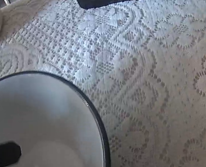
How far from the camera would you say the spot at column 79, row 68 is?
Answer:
22.7cm, roughly.
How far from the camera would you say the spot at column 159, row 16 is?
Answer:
23.6cm, roughly.
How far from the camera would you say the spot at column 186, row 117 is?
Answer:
16.8cm, roughly.
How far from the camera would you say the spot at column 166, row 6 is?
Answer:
24.3cm, roughly.
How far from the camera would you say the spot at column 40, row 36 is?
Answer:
27.7cm, roughly.
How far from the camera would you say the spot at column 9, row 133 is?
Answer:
15.3cm, roughly.
